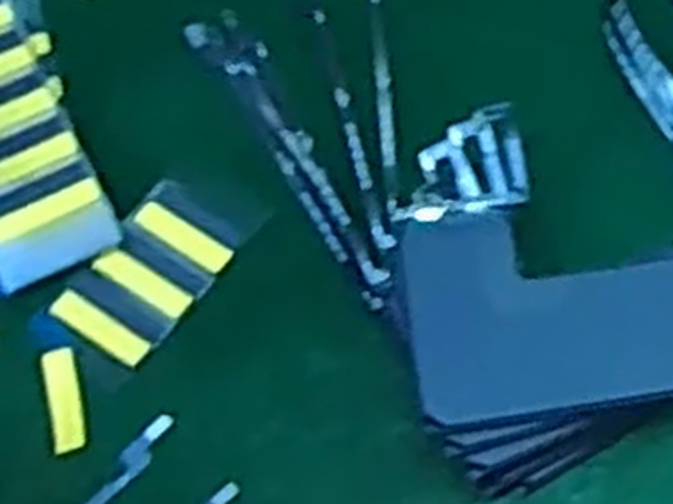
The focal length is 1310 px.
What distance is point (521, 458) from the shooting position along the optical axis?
1.052 feet

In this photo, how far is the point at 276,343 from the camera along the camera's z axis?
0.362m

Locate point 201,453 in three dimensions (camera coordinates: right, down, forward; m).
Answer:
(-0.035, 0.053, 0.350)

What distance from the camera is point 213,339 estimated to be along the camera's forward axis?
0.365m

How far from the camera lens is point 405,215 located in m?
0.345

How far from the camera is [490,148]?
13.86 inches

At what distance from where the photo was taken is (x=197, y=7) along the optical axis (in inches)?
16.37

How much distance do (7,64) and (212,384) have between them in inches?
4.56

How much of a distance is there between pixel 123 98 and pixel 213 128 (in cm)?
3.0

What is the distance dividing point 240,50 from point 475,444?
0.151 meters

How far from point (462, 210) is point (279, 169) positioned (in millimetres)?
64

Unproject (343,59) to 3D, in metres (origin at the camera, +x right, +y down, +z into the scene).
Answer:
(0.003, -0.057, 0.394)

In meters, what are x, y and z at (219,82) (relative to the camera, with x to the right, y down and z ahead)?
(-0.033, -0.050, 0.401)

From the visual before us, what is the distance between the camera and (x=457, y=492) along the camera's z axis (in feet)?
1.100

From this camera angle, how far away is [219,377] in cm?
36.0

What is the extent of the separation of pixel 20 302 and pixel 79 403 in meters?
0.035

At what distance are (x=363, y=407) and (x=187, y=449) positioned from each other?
0.047 metres

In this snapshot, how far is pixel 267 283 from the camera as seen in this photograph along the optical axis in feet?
1.216
